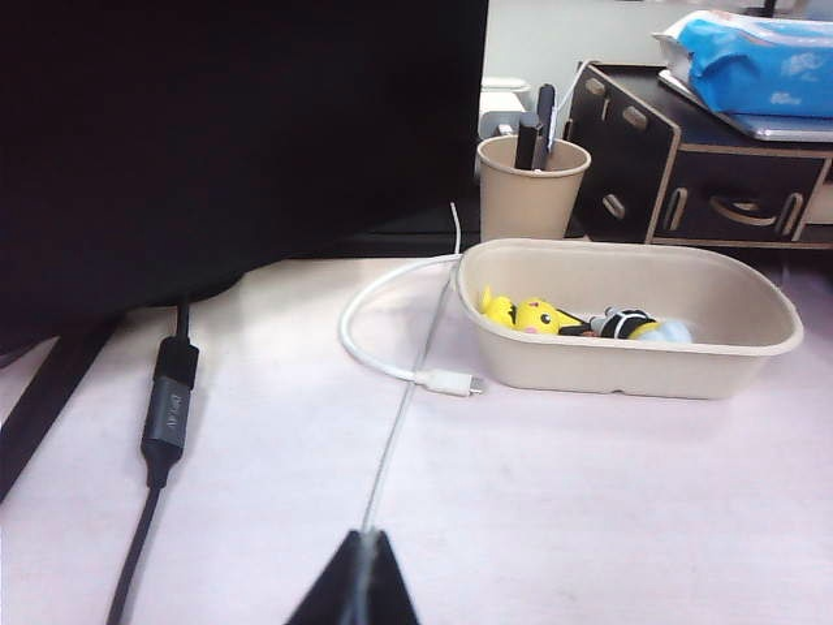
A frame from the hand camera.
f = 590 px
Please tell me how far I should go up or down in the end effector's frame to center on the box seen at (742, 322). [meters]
Down 0.096 m.
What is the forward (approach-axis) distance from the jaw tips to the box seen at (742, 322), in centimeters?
~24.4 cm.
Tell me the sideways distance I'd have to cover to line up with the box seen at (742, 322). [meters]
Right 0.194 m.
